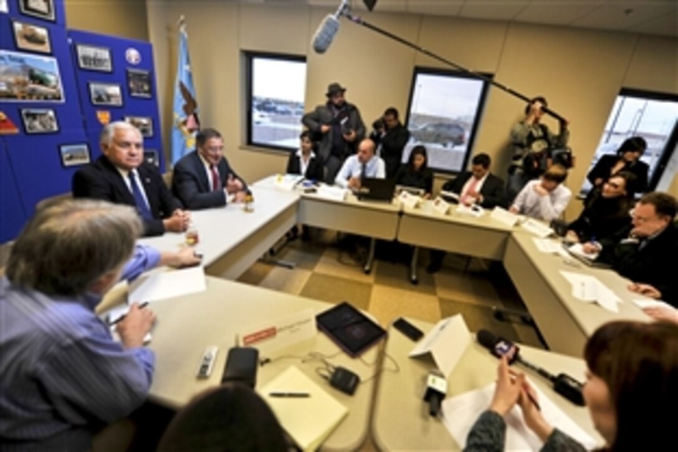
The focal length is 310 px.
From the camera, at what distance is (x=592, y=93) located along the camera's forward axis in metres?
3.94

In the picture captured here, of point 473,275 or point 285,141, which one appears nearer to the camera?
point 473,275

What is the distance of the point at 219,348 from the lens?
102cm

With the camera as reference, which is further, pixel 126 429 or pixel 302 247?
pixel 302 247

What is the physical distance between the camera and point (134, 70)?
3393mm

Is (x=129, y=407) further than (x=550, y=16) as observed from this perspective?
No

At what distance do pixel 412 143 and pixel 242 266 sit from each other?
136 inches

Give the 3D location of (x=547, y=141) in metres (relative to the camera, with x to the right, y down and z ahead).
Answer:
(2.43, -0.98, 3.63)

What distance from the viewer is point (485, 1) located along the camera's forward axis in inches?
131

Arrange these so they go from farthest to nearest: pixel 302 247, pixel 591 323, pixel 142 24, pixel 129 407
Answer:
pixel 142 24 > pixel 302 247 > pixel 591 323 > pixel 129 407

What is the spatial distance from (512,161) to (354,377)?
4.14 meters

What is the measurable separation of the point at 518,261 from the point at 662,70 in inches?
141

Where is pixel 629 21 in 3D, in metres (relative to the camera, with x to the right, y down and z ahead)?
(3.14, -2.21, 3.38)

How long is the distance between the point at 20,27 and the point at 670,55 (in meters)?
6.50

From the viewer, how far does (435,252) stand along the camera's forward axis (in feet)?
11.0

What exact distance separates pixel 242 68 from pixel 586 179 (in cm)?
516

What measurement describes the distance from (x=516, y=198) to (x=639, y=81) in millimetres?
2573

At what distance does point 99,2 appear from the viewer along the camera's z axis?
3.61 meters

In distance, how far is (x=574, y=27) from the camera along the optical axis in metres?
3.75

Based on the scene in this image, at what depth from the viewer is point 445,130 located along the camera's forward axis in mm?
4543

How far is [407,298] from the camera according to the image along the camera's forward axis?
2.73 meters

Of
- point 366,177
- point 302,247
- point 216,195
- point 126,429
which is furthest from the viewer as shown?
point 302,247

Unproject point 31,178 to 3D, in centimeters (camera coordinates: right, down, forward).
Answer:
(-255, -39, 259)
